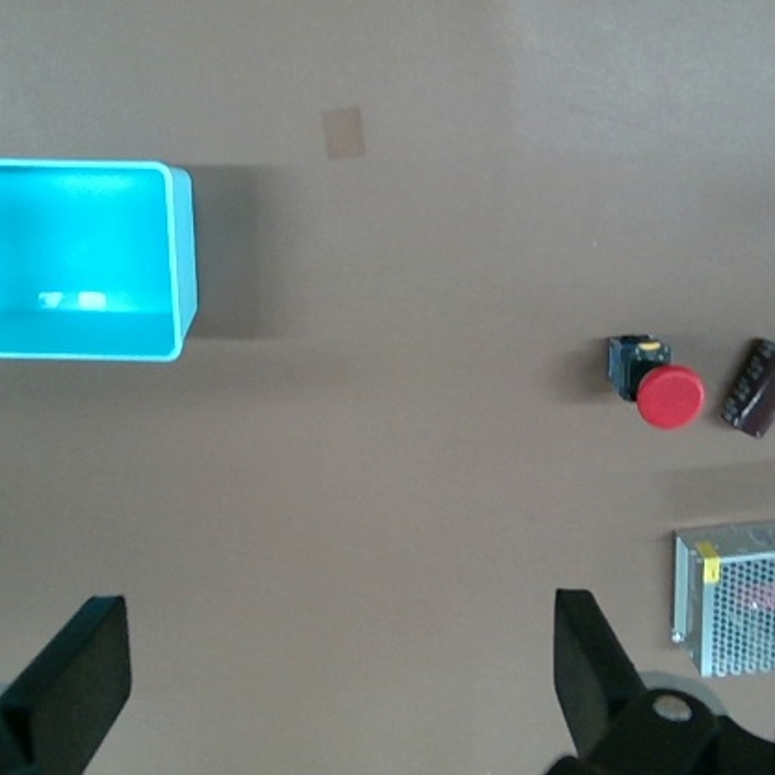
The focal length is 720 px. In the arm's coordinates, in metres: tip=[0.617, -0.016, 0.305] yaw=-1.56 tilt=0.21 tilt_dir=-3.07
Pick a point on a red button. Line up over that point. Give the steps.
Red button: pixel (671, 393)
Going straight down, the gripper lands at: (367, 293)
Gap right in the picture ≈ 0.173 m
Gap up in the picture ≈ -0.045 m
Picture right, in the arm's axes = (cos(yaw), sin(yaw)) = (cos(-1.56), sin(-1.56)) = (0.011, -1.000)
Picture up, in the arm's axes = (-sin(yaw), cos(yaw)) = (1.000, 0.011)
Move = gap right * picture right + gap up * picture up = 0.173 * (0.011, -1.000) + (-0.045) * (1.000, 0.011) = (-0.043, -0.173) m
Target = tip + move = (0.617, -0.016) + (-0.043, -0.173) = (0.574, -0.189) m
Length of the move = sqrt((-0.043)^2 + (-0.173)^2) = 0.178 m
Already lined up (within 0.02 m)? 0.178 >= 0.02, so no
